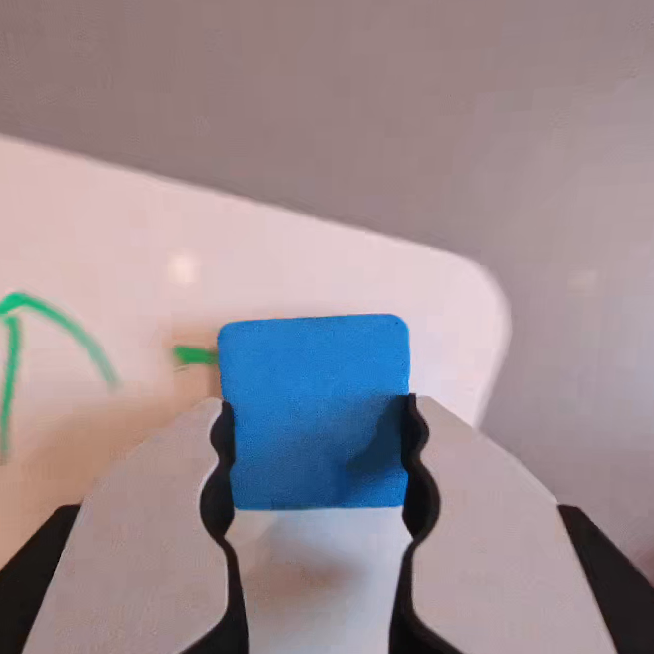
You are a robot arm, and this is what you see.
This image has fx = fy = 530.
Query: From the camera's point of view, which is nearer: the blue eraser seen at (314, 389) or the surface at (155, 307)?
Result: the blue eraser seen at (314, 389)
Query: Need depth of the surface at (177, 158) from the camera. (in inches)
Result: 6.4 inches
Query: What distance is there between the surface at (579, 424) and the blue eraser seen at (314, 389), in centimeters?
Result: 8.0 centimeters
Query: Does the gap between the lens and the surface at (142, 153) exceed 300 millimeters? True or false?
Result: false
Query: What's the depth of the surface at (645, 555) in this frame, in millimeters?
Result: 150 millimeters
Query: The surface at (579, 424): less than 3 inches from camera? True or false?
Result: false
